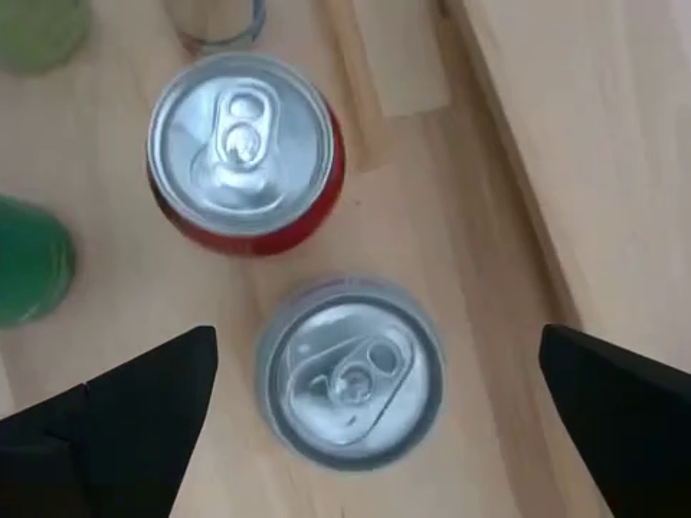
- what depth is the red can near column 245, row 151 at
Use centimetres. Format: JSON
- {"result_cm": 13.0}
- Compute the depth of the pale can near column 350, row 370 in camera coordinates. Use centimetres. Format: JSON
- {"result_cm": 14.5}
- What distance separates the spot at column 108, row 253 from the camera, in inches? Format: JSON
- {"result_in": 9.6}
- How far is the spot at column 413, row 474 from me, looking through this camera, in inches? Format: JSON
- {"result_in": 10.0}
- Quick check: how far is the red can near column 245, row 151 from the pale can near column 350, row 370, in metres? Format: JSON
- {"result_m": 0.072}
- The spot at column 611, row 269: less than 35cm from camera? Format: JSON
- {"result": true}
